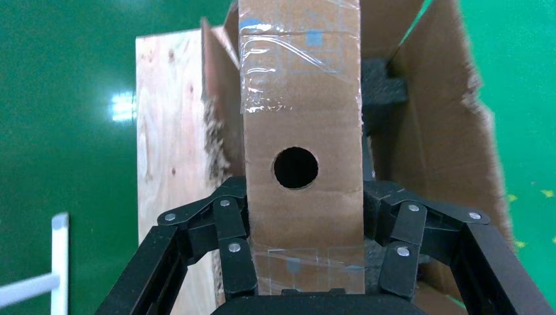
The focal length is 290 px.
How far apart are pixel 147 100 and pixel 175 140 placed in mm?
200

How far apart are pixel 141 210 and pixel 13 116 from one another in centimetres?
72.4

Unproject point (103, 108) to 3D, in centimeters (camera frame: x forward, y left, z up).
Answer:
(117.5, 72.5, 21.7)

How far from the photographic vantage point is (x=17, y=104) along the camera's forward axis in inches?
47.67

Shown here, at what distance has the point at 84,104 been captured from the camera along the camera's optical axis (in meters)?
1.185

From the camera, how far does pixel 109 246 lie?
1.152 m

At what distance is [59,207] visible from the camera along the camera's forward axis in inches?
46.34

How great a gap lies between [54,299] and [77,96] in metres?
0.833

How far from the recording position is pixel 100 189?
1164 millimetres

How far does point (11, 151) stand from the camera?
1.205 m

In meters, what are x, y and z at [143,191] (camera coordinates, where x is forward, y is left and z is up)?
(1.098, 0.523, -0.117)

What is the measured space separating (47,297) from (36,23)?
1.151 meters

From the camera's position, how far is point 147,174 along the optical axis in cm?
109.9

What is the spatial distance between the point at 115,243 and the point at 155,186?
315mm

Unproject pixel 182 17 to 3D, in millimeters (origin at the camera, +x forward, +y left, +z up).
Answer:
(1160, 393, 588)

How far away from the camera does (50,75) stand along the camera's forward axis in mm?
1203

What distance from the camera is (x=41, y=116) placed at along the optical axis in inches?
47.24

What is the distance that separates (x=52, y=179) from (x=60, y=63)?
49.4 cm
